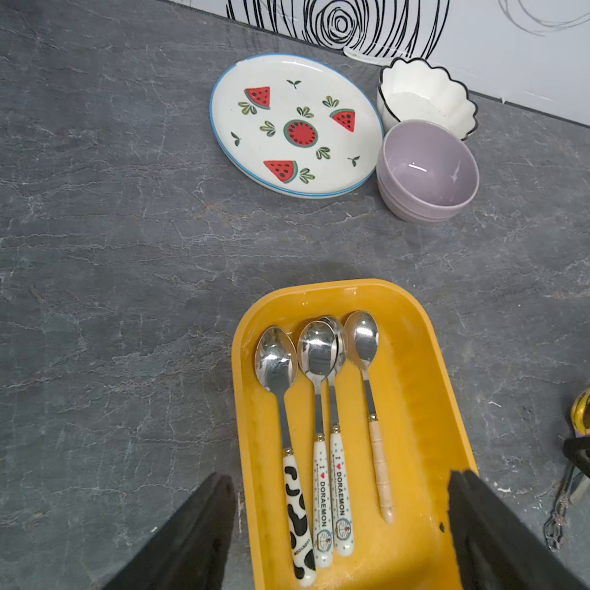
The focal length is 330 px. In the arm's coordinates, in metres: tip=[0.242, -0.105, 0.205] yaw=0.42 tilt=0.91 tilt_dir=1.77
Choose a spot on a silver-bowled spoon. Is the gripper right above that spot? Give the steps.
Silver-bowled spoon: at (315, 342)
Going straight down, the gripper lands at: (276, 465)
Offset right in the picture ≈ 0.027 m
Offset up in the picture ≈ 0.093 m
Picture right, in the arm's axes = (cos(yaw), sin(yaw)) = (cos(0.42), sin(0.42)) = (0.913, 0.408)
Picture up, in the arm's axes = (-sin(yaw), cos(yaw)) = (-0.408, 0.913)
Move = offset right × picture right + offset up × picture up = 0.027 × (0.913, 0.408) + 0.093 × (-0.408, 0.913) = (-0.013, 0.096) m
Goal = tip + move = (0.242, -0.105) + (-0.013, 0.096) = (0.229, -0.009) m
Length of the move = √((-0.013)² + 0.096²) = 0.097 m
Lined up (within 0.02 m)? 0.097 ≥ 0.02, so no
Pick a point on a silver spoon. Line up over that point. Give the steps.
Silver spoon: at (361, 330)
Going straight down, the gripper lands at: (276, 465)
Offset right in the picture ≈ 0.069 m
Offset up in the picture ≈ 0.106 m
Picture right, in the arm's axes = (cos(yaw), sin(yaw)) = (cos(0.42), sin(0.42)) = (0.913, 0.408)
Picture up, in the arm's axes = (-sin(yaw), cos(yaw)) = (-0.408, 0.913)
Move = offset right × picture right + offset up × picture up = 0.069 × (0.913, 0.408) + 0.106 × (-0.408, 0.913) = (0.020, 0.125) m
Goal = tip + move = (0.242, -0.105) + (0.020, 0.125) = (0.262, 0.020) m
Length of the move = √(0.020² + 0.125²) = 0.127 m
Lined up before the move (within 0.02 m)? 0.127 ≥ 0.02, so no
